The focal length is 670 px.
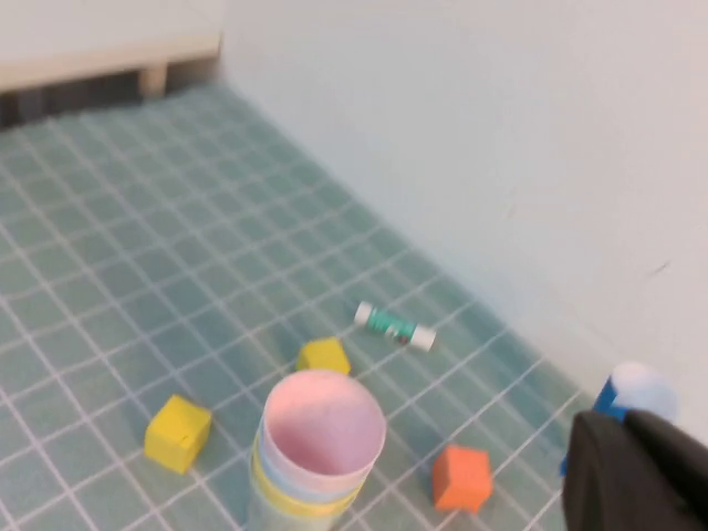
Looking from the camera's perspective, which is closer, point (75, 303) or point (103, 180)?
point (75, 303)

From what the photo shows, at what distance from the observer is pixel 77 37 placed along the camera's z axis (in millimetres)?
842

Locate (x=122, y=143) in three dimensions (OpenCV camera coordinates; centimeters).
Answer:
(-25.7, -15.3, 77.4)

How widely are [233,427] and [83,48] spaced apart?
54.6 cm

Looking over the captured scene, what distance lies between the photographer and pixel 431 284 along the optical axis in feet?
2.407

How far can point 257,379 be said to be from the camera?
0.578 m

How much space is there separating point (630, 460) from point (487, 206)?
61.7cm

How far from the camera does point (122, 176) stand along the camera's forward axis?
73.3 centimetres

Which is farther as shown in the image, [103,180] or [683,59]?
[103,180]

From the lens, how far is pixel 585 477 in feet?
0.337

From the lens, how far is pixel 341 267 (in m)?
0.717

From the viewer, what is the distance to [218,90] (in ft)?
2.991

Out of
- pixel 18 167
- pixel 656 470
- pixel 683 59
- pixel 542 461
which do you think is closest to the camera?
pixel 656 470

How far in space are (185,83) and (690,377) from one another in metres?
0.780

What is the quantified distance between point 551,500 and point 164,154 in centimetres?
55.0

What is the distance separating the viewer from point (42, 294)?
0.590 meters

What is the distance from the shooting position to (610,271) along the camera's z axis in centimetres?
61.9

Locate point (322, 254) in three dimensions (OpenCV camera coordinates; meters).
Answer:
(-0.025, -0.022, 0.724)

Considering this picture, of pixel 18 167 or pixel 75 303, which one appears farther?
pixel 18 167

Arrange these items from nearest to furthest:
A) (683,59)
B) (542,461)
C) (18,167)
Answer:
(683,59)
(542,461)
(18,167)

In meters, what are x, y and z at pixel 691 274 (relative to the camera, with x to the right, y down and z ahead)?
(0.289, 0.000, 0.564)

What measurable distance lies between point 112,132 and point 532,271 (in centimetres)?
50.1

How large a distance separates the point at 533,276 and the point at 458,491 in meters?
0.252
